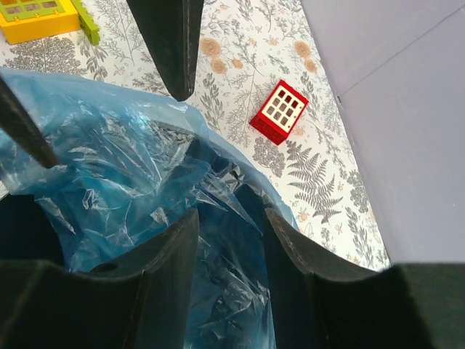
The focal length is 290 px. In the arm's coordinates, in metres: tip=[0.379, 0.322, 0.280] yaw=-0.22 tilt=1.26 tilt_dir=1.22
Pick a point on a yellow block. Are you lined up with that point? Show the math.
Yellow block: at (22, 30)
Going straight down, the gripper lands at: (227, 215)
Offset right in the image ~ -0.214 m
Offset up in the image ~ 0.285 m
Image right, in the arm's axes = (cos(yaw), sin(yaw)) = (cos(-0.22), sin(-0.22)) = (0.976, -0.218)
Image up, in the arm's axes = (-sin(yaw), cos(yaw)) = (0.218, 0.976)
Move = offset right * image right + offset up * image up = -0.214 * (0.976, -0.218) + 0.285 * (0.218, 0.976) = (-0.147, 0.325) m
New position = tip + move = (0.379, 0.322) + (-0.147, 0.325) = (0.232, 0.647) m
Length of the move = sqrt((-0.147)**2 + 0.325**2) = 0.357 m
Lined up (within 0.02 m)? 0.357 >= 0.02, so no
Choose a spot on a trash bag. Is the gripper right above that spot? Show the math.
Trash bag: at (142, 160)
Going straight down, the gripper lands at: (227, 215)
Offset right in the image ~ -0.046 m
Offset up in the image ~ 0.029 m
Image right, in the arm's axes = (cos(yaw), sin(yaw)) = (cos(-0.22), sin(-0.22)) = (0.976, -0.218)
Image up, in the arm's axes = (-sin(yaw), cos(yaw)) = (0.218, 0.976)
Move = offset right * image right + offset up * image up = -0.046 * (0.976, -0.218) + 0.029 * (0.218, 0.976) = (-0.039, 0.038) m
New position = tip + move = (0.379, 0.322) + (-0.039, 0.038) = (0.340, 0.360) m
Length of the move = sqrt((-0.039)**2 + 0.038**2) = 0.054 m
Lined up (within 0.02 m)? 0.054 >= 0.02, so no
